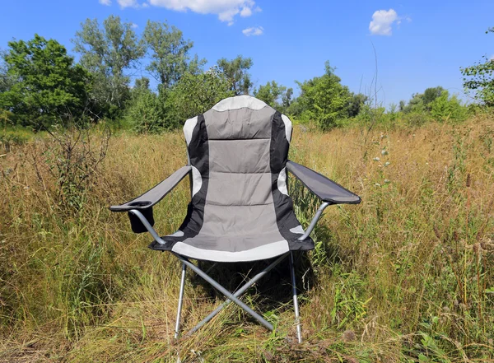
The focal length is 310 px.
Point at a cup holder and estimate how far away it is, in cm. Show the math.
Position in the image: (136, 219)
Endpoints: (137, 232), (144, 201)
Span in the image = sqrt((144 - 137)^2 + (232 - 201)^2) = 32 px
Real span ≈ 9.8 cm
Depth = focal length * real span / span in the image = 310 * 9.8 / 32 = 94.9 cm
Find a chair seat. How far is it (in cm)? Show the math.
Position in the image: (233, 245)
Endpoints: (149, 247), (312, 244)
Span in the image = sqrt((312 - 149)^2 + (247 - 244)^2) = 163 px
Real span ≈ 50.1 cm
Depth = focal length * real span / span in the image = 310 * 50.1 / 163 = 95.3 cm
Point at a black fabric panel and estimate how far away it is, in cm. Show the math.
Position in the image: (279, 197)
Endpoints: (274, 114), (292, 249)
Span in the image = sqrt((292 - 274)^2 + (249 - 114)^2) = 136 px
Real span ≈ 54.2 cm
Depth = focal length * real span / span in the image = 310 * 54.2 / 136 = 123.5 cm
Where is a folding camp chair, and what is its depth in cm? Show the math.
Position in the image: (236, 197)
Endpoints: (194, 330), (258, 100)
Span in the image = sqrt((258 - 194)^2 + (330 - 100)^2) = 239 px
Real span ≈ 95.5 cm
Depth = focal length * real span / span in the image = 310 * 95.5 / 239 = 123.9 cm
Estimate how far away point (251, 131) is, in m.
1.290
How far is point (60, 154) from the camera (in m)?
1.289
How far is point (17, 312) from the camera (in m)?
0.981
